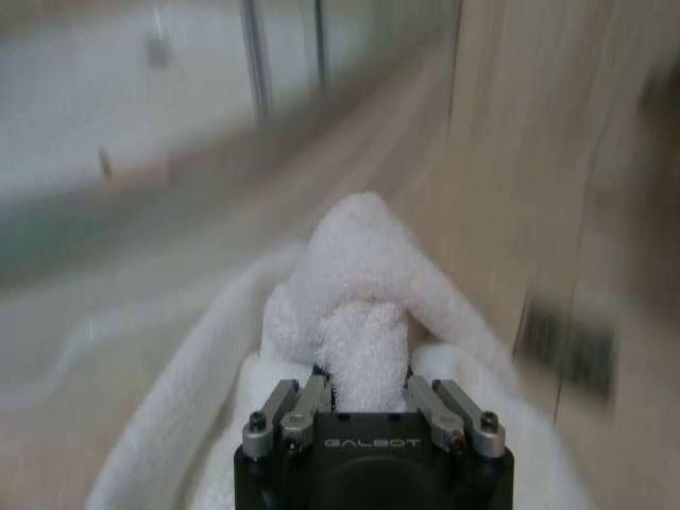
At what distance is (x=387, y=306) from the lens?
6.93 inches

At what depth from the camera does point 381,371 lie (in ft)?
0.54

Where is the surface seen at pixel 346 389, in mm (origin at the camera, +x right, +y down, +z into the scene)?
(1, 47, 166)

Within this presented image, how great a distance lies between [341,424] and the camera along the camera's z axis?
0.438 ft

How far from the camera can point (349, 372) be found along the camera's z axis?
0.551 ft

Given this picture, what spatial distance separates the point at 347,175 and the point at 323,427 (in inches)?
14.48

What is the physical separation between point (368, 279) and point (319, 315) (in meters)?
0.03

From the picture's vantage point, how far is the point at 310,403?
14.1 cm

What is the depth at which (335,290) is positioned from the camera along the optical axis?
17.6 cm

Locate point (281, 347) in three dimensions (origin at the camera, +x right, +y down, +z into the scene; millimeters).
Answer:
(-36, 38, 197)

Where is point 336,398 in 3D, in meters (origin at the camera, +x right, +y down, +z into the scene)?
(-0.004, 0.051, 0.168)

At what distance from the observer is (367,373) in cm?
16.5

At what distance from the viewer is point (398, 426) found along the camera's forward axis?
13.3 centimetres

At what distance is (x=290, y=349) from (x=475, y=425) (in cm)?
10.5

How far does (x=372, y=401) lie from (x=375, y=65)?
0.42 metres

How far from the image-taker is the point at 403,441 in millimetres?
126
